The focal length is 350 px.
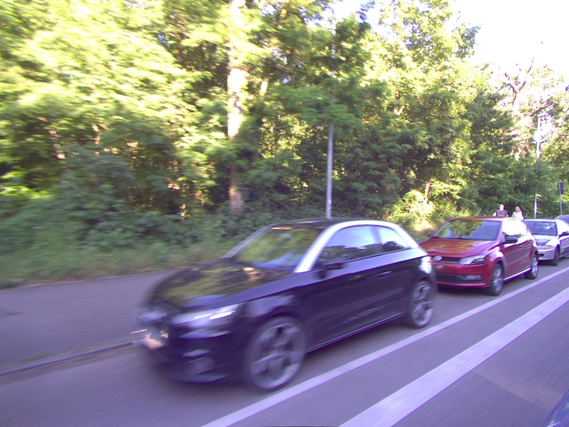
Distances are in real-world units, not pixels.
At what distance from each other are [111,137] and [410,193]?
1535 centimetres

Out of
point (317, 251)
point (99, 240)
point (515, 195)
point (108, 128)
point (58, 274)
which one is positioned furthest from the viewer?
point (515, 195)

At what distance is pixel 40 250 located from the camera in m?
6.90

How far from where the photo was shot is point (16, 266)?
6425 millimetres

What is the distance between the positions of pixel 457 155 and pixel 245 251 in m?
15.5

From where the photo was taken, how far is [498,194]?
2644cm

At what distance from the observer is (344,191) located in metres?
18.4

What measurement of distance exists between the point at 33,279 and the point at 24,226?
1.79 meters

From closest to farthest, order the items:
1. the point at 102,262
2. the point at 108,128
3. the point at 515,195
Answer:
the point at 102,262 < the point at 108,128 < the point at 515,195

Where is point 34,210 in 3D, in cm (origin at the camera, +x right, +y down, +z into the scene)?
(-566, -6, 828)

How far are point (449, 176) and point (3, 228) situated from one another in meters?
22.8

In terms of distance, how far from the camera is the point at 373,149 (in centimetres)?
1459

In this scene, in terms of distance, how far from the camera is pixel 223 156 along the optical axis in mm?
9586

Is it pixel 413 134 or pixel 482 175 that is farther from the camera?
pixel 482 175

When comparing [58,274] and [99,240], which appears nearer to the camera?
[58,274]

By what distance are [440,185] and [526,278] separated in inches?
488

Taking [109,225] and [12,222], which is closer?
[12,222]

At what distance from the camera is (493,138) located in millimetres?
24047

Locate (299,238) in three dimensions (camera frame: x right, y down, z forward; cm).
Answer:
(17, 26, 382)

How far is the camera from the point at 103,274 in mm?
7022

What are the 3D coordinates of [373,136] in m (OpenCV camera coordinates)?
(3.85, -3.22, 15.04)

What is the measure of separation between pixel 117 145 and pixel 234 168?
3.65 meters

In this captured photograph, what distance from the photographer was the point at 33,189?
10.7 m
